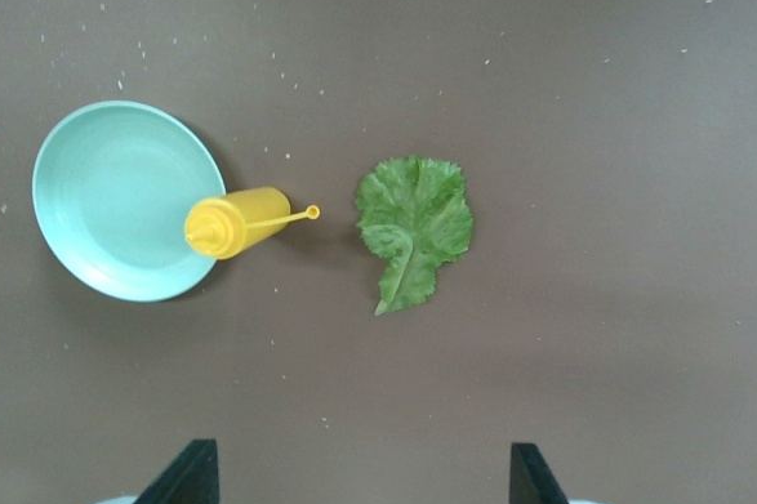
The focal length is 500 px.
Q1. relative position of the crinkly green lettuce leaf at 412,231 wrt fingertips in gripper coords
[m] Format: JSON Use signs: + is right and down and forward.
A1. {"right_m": 0.02, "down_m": -0.06, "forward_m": 0.36}

